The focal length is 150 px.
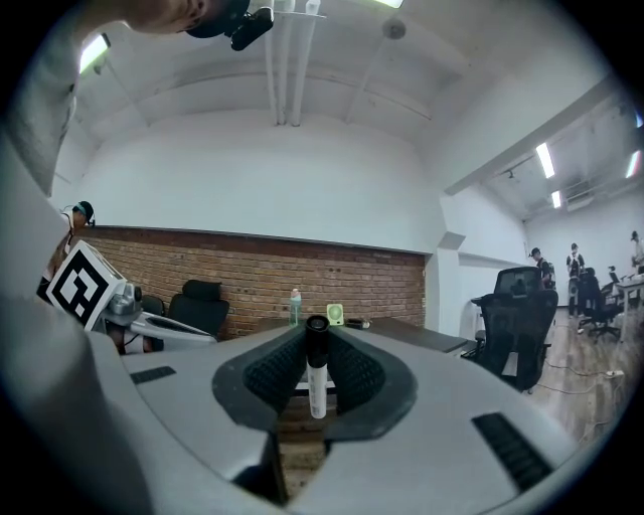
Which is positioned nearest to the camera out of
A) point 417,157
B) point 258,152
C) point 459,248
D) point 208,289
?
point 208,289

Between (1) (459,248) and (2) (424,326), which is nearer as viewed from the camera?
(2) (424,326)

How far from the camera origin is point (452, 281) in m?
1.372

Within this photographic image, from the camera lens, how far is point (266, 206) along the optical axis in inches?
48.04

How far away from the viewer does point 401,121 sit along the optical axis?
1.520 meters

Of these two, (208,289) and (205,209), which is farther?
(205,209)

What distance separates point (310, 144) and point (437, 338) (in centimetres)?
201.2

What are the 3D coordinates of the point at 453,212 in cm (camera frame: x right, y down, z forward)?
(150.6, -46.4, 136.1)

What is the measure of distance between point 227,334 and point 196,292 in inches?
17.56

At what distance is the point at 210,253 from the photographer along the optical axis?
1.191 m

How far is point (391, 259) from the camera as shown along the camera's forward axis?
4.920ft

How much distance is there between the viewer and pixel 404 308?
1.433 meters

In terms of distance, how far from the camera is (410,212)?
4.900 ft

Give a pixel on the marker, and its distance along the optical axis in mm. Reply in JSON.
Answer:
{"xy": [319, 391], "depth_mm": 108}

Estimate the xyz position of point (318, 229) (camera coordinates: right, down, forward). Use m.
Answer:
(-0.012, -0.202, 1.268)

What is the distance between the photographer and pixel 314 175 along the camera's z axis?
4.459 feet

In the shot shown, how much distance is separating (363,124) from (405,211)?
4.453 feet

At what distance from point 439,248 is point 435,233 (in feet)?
0.565
